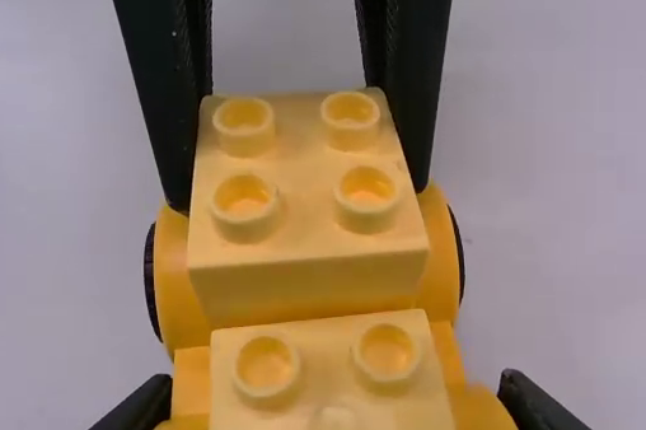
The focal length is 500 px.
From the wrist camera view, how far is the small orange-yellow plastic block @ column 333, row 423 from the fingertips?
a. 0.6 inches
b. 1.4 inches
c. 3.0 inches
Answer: b.
